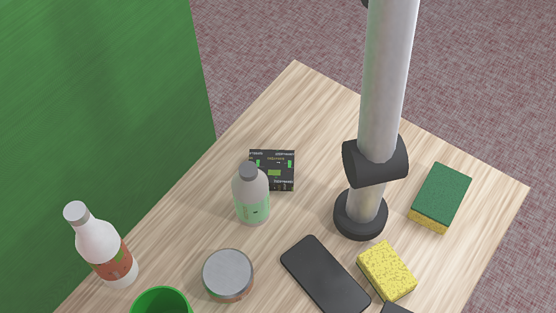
From the viewpoint of this photo, the sponge seen at (439,198) is 925 mm away.
The range from the camera to the phone seen at (324,277) is 888 mm.
The distance from the camera to the can seen at (228,276) comes out to 865 mm.
The front-to-back separation from point (448,126) back to point (213,0) is 372 mm.
From the look of it, point (85,271) is 1512 mm from the camera.
The bottle seen at (251,195) and the can seen at (228,276) sit about 135 mm from each other.
